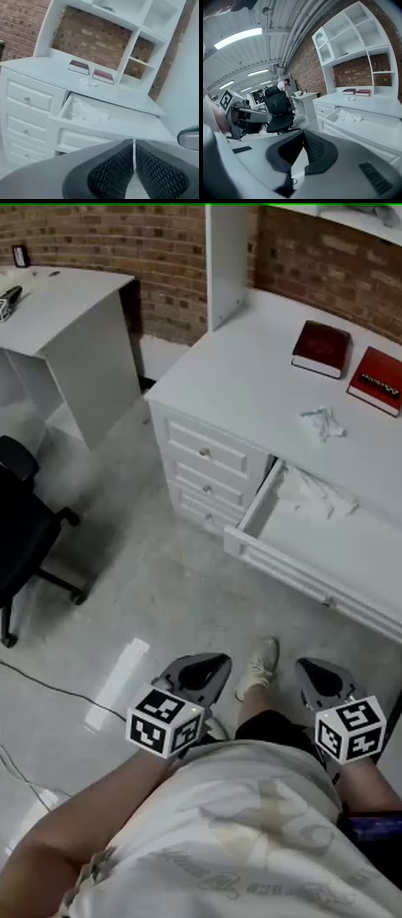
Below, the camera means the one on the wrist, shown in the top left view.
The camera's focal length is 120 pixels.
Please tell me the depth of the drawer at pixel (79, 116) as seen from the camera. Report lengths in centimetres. Its depth is about 64.5 cm.
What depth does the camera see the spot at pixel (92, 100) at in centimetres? Approximately 70.6 cm.
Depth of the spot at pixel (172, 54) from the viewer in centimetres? About 114.8 cm.
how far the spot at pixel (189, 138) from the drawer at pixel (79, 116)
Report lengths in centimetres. About 54.7 cm apart.
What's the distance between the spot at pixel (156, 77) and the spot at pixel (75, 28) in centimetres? Estimated: 102.8 cm.
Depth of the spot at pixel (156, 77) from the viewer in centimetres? Around 126.3 cm.
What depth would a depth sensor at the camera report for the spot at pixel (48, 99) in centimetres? Roughly 65.8 cm.
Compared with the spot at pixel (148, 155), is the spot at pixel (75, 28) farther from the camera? yes
